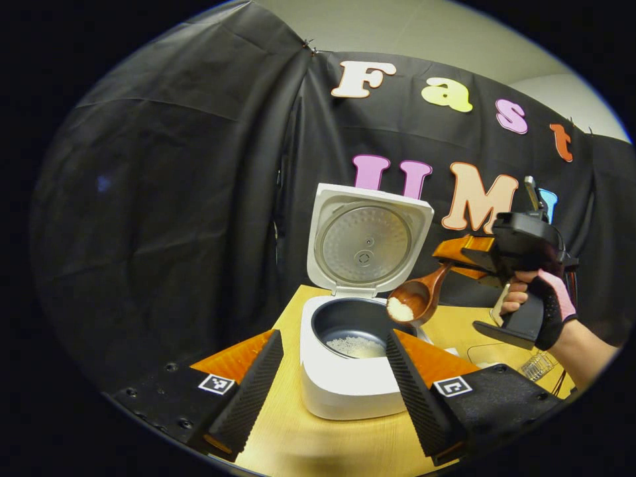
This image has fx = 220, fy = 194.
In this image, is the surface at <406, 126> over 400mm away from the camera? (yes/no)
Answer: Yes.
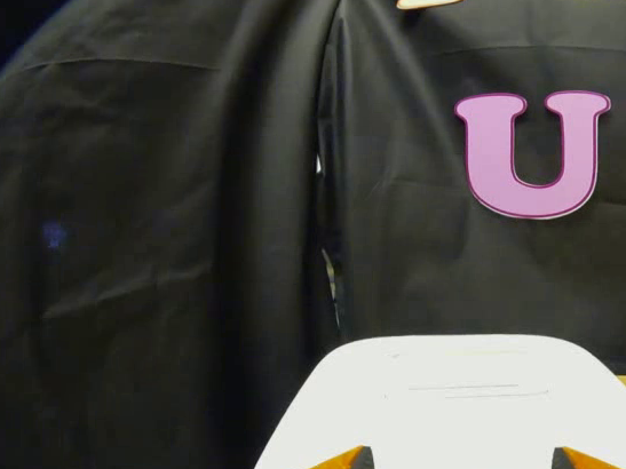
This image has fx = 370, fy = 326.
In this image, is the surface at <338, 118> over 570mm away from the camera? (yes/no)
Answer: Yes.
